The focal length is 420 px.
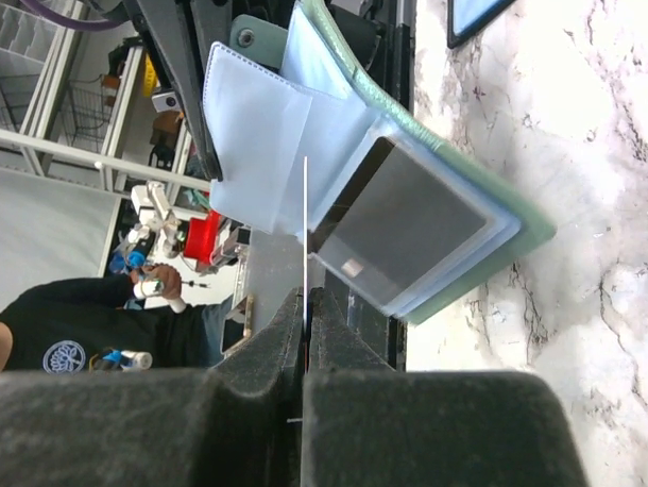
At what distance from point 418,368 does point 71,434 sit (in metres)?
0.280

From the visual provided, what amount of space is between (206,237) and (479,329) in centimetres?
94.1

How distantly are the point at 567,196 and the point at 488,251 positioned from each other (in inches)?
3.04

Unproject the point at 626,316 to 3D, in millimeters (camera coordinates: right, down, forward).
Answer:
(126, 30, 170)

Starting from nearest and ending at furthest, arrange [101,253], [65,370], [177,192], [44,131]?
[65,370], [44,131], [177,192], [101,253]

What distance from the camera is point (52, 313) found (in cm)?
104.4

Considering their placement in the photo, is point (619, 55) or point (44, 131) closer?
point (619, 55)

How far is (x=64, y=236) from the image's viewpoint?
2.412 metres

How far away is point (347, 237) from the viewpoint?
0.623 ft

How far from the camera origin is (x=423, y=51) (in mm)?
366

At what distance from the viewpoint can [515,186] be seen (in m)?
0.239

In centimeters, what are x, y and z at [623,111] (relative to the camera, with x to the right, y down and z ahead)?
(13.9, -6.1, 18.8)

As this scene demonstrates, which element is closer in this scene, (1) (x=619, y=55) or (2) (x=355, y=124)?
(2) (x=355, y=124)

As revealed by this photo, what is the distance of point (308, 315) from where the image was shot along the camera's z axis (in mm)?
117

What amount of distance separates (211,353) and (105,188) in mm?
1511

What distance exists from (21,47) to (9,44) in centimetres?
5.2

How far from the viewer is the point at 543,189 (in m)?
0.221

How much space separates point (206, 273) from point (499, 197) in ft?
3.612

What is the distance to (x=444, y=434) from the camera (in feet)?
0.100

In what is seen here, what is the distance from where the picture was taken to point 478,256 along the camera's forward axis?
16.7 centimetres

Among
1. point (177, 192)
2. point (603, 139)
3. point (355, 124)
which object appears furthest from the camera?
point (177, 192)

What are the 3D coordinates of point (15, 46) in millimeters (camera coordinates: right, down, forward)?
(-1459, -932, 1973)

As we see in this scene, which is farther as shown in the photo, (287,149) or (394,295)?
(394,295)
